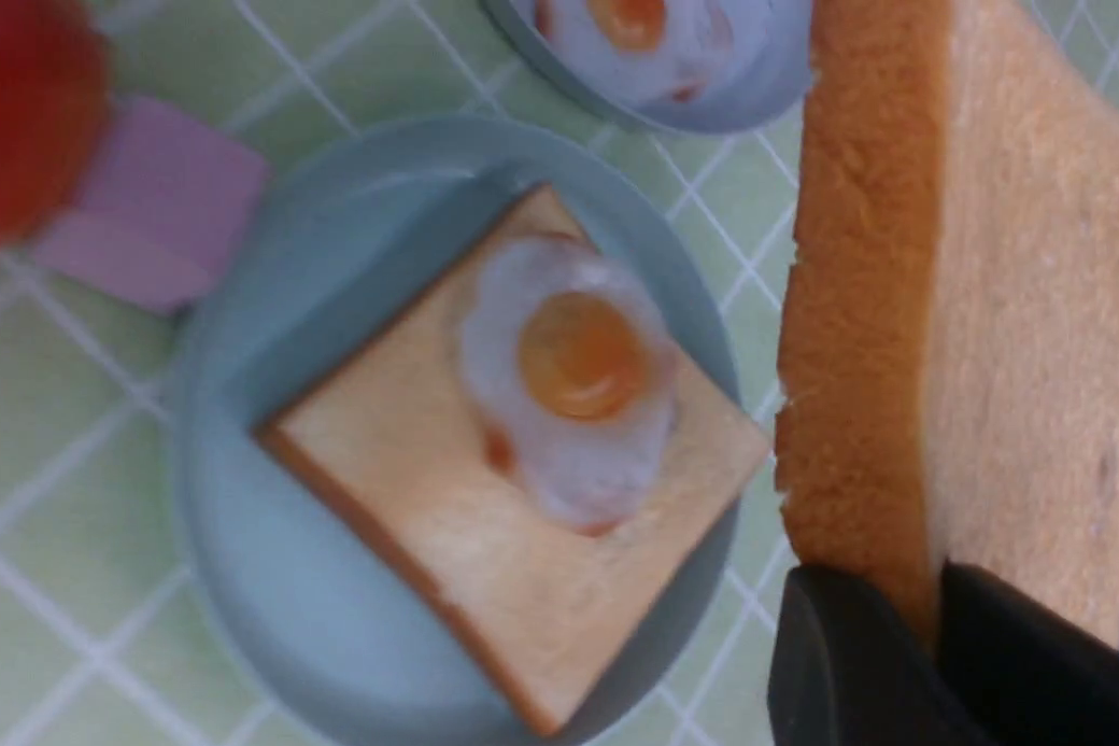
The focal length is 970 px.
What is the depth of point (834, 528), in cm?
10.4
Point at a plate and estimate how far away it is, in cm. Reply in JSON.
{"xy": [378, 211], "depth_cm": 28.5}
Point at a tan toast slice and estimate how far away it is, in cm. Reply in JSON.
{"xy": [540, 593], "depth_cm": 26.3}
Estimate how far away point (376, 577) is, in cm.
26.4
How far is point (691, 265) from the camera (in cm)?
32.7
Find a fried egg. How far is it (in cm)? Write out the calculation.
Position in the image: (565, 346)
Endpoints: (563, 522), (569, 237)
Apparent size = √((569 − 563)² + (522 − 237)²) = 285 px
Real size ≈ 8.5 cm
Distance from the camera = focal length × real size ÷ apparent size = 970 × 8.5 ÷ 285 = 28.9 cm
